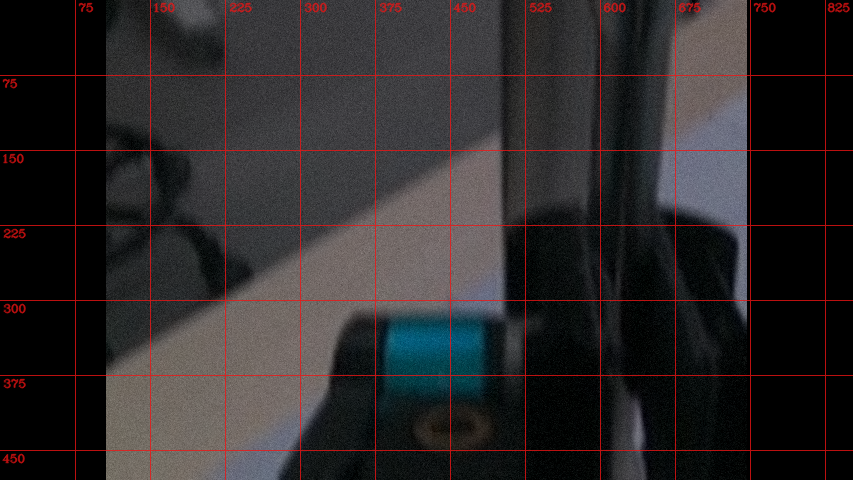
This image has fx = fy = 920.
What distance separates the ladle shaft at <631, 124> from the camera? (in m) 0.094 m.
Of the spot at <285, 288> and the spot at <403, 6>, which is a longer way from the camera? The spot at <403, 6>.
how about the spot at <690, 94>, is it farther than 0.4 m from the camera Yes.
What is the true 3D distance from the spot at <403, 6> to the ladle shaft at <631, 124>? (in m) 1.846 m.
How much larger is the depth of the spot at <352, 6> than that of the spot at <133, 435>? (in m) 1.495 m.
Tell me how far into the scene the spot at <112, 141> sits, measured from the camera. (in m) 1.479 m.
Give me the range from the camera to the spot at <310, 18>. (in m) 1.857 m.
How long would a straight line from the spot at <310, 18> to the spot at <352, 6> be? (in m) 0.093 m.
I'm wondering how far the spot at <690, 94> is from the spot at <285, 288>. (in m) 0.272 m.
